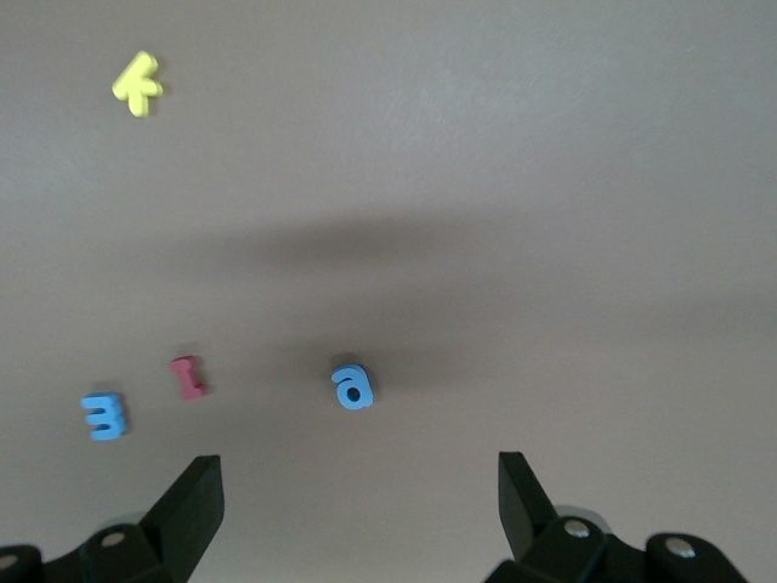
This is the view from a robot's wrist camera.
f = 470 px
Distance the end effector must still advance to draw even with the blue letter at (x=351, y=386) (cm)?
Something like 17.4 centimetres.

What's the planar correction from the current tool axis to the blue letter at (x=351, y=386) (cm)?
The gripper should go 1.6 centimetres to the left and 2.8 centimetres down.

